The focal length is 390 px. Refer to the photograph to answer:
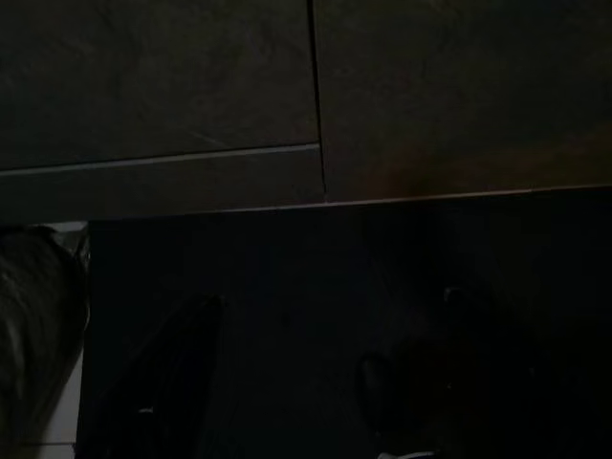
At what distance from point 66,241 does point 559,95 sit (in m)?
0.851

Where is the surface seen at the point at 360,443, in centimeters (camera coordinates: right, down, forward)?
(8.7, 36.6, 65.2)

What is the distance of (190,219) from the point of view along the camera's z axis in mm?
738

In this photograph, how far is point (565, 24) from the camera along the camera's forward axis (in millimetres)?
238

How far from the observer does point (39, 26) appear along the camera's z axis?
224mm

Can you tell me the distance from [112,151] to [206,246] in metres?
0.350

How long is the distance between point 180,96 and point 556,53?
0.275 metres

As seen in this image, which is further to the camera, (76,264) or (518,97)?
(76,264)

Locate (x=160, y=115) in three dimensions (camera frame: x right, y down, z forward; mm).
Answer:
(-127, -97, 329)

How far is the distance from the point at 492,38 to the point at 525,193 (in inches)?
20.04

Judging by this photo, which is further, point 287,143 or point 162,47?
point 287,143

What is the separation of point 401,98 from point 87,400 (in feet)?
2.518

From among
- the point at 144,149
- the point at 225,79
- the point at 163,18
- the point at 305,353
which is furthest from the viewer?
the point at 305,353

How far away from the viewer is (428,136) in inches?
15.60

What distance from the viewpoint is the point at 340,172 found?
50.0 centimetres

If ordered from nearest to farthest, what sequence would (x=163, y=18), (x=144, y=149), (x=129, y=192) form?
(x=163, y=18) → (x=144, y=149) → (x=129, y=192)

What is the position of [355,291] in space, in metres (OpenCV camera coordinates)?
(0.083, 0.112, 0.689)

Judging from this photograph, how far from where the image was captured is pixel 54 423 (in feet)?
2.458

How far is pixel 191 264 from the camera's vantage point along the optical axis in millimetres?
728

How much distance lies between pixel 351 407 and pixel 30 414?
22.42 inches

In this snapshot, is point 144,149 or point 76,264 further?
point 76,264

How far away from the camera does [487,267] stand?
0.678m

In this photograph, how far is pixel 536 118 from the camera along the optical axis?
14.41 inches
